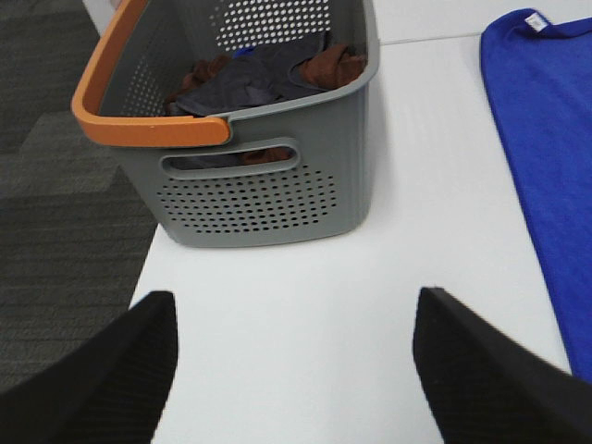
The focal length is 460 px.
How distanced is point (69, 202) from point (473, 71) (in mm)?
1453

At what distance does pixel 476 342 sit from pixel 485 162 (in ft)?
1.578

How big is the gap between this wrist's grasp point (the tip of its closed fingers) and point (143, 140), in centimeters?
28.5

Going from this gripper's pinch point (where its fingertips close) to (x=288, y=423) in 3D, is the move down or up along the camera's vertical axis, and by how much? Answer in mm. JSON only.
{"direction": "down", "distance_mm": 149}

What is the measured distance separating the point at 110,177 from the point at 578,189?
154.7cm

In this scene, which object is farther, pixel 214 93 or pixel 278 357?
pixel 214 93

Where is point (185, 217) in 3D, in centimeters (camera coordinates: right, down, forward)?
(-11.0, 1.6, 46.0)

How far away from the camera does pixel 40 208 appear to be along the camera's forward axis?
1635 millimetres

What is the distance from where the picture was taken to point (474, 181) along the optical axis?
0.511 meters

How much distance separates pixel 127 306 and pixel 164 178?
1005 mm

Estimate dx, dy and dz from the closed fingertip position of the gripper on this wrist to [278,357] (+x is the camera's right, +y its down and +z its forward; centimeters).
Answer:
(-1.4, 10.9, 29.2)

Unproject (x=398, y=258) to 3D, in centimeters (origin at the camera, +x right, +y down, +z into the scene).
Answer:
(10.5, 5.7, 46.2)

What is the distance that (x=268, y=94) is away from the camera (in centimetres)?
59.1

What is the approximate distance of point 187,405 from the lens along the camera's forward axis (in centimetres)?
39.8

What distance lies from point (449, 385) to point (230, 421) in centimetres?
32.9

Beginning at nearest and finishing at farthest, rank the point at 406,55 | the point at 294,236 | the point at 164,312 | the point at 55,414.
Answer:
the point at 55,414 < the point at 164,312 < the point at 294,236 < the point at 406,55

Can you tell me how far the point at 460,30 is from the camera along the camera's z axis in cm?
70.8

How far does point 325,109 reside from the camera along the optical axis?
352 millimetres

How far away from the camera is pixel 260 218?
0.453 meters

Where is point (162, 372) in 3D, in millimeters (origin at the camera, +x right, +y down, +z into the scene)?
(-31, 40, 107)

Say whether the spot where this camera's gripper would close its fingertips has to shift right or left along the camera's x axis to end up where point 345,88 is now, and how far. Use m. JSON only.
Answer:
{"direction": "right", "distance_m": 0.038}

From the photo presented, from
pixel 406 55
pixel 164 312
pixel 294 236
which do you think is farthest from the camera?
pixel 406 55

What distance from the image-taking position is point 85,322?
4.229ft

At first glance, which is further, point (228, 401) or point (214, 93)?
point (214, 93)

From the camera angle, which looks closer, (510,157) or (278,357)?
(278,357)

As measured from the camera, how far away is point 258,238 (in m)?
0.479

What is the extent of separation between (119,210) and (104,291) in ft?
1.054
